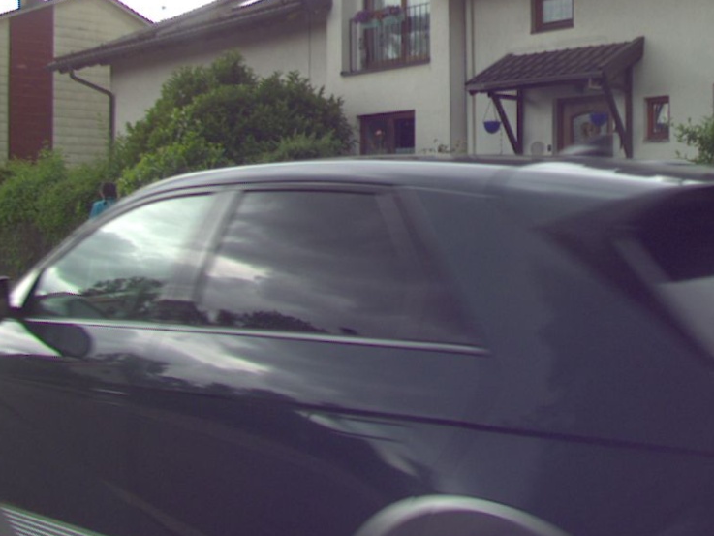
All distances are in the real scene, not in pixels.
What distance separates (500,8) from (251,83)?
432 cm

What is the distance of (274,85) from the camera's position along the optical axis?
15.5 metres

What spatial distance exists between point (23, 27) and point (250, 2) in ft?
46.6

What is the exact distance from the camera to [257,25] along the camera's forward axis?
1861 cm

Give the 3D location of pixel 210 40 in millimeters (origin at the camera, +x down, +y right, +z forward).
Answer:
(-4450, -2884, 19469)

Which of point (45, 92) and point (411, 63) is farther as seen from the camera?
point (45, 92)

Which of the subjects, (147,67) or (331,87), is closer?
(331,87)

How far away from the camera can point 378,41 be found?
55.9ft

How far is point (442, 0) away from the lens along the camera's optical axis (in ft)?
49.1

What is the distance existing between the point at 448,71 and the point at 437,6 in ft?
3.41

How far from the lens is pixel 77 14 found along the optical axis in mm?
34201

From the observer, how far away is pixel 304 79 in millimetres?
18220

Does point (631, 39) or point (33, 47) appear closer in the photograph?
point (631, 39)

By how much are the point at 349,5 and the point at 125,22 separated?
2047 centimetres

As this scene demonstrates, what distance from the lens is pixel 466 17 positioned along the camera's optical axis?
1505 centimetres

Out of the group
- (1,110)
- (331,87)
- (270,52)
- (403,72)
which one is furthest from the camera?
(1,110)

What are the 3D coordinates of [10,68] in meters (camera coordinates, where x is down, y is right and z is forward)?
(-6.44, -11.34, 32.81)

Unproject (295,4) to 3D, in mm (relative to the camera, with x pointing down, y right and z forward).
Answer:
(-4538, -1052, 16995)

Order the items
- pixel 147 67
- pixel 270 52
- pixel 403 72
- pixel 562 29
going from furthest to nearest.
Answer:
pixel 147 67 > pixel 270 52 > pixel 403 72 > pixel 562 29

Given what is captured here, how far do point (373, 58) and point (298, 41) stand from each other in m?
1.96

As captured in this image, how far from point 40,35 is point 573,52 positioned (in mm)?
24768

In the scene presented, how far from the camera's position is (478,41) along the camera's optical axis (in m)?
15.0

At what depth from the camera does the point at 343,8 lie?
16933mm
